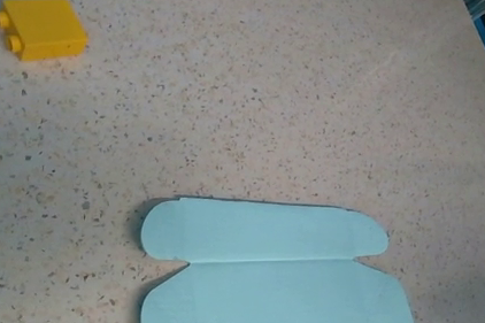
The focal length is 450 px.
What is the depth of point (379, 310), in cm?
33.9
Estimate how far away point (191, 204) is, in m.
0.283
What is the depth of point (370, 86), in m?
0.461
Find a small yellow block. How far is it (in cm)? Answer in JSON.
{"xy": [41, 27], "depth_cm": 25.6}
